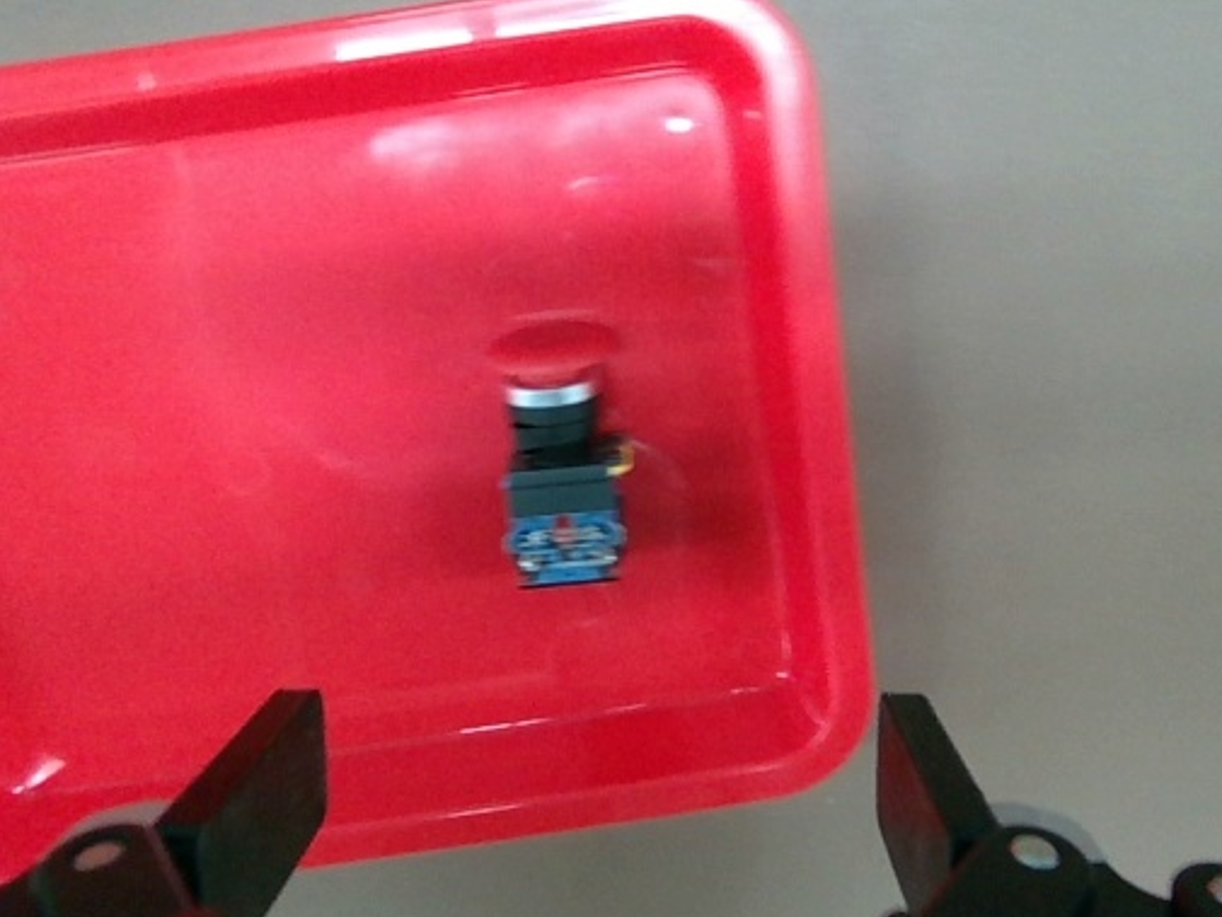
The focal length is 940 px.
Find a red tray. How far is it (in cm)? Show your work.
Pixel: (173, 252)
Edges: (306, 25), (387, 858)
Size in pixels = √((387 - 306)² + (858 - 25)²) = 837 px
Physical size ≈ 26.4 cm
Distance from the camera = focal length × physical size / size in pixels = 940 × 26.4 / 837 = 29.6 cm
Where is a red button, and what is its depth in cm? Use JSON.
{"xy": [565, 473], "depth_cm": 28.3}
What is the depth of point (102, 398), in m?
0.301
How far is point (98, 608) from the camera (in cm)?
31.7
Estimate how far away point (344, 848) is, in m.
0.310
